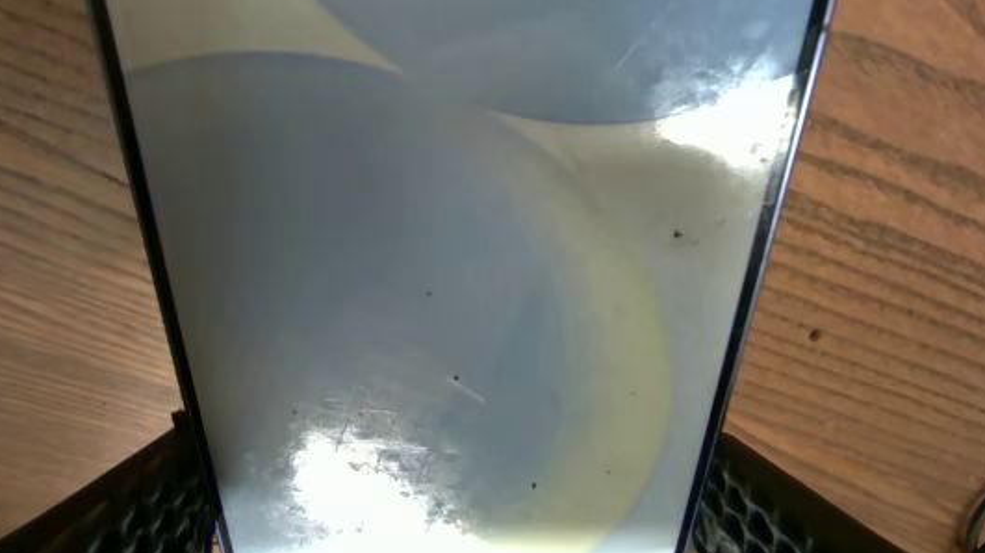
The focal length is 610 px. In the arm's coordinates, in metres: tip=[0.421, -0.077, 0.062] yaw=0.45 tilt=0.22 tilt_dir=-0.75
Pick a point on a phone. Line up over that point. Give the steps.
Phone: at (459, 106)
Going straight down, the gripper lands at: (457, 459)
Gap right in the picture ≈ 0.000 m
Gap up in the picture ≈ 0.058 m
Picture right, in the arm's axes = (cos(yaw), sin(yaw)) = (cos(0.45), sin(0.45)) = (0.900, 0.435)
Picture up, in the arm's axes = (-sin(yaw), cos(yaw)) = (-0.435, 0.900)
Move = gap right × picture right + gap up × picture up = 0.000 × (0.900, 0.435) + 0.058 × (-0.435, 0.900) = (-0.025, 0.052) m
New position = tip + move = (0.421, -0.077) + (-0.025, 0.052) = (0.396, -0.025) m
Length of the move = √((-0.025)² + 0.052²) = 0.058 m
Lined up to begin with (within 0.02 m)? 0.058 ≥ 0.02, so no
